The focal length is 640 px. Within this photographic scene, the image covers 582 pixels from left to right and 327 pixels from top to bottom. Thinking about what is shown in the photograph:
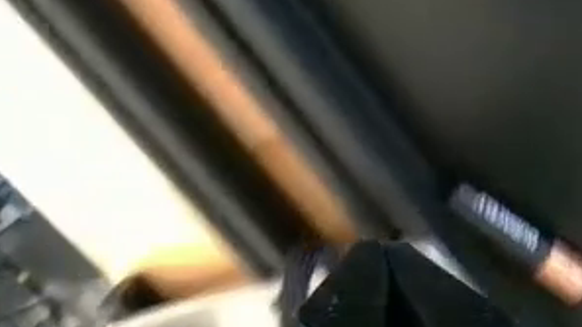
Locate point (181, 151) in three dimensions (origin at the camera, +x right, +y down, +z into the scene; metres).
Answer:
(-0.034, -0.004, 0.201)

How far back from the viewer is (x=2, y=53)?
0.23 metres

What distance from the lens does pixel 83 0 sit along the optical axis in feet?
0.62

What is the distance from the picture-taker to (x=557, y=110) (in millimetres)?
150

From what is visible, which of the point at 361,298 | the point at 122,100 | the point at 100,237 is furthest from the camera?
the point at 100,237

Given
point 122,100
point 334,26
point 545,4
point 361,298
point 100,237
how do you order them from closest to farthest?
1. point 361,298
2. point 545,4
3. point 334,26
4. point 122,100
5. point 100,237

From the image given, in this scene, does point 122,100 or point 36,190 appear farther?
point 36,190

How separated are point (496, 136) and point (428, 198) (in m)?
0.03

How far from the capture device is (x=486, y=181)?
0.17 meters

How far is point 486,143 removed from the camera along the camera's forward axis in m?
0.17

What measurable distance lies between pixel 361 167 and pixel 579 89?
0.06 m

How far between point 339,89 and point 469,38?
0.04 meters

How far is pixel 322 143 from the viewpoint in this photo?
0.17 meters

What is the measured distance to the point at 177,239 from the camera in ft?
0.83

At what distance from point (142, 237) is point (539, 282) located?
0.16 meters

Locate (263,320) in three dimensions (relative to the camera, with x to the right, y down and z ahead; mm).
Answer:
(-9, 54, 219)

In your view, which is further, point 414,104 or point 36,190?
point 36,190

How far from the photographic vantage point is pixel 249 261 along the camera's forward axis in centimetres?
21.7

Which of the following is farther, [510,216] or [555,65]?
[510,216]

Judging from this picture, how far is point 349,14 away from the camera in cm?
16.1

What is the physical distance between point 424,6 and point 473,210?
0.06m

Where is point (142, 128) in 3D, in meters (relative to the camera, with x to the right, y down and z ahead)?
(-0.048, -0.011, 0.205)

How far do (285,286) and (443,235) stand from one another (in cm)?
5.7
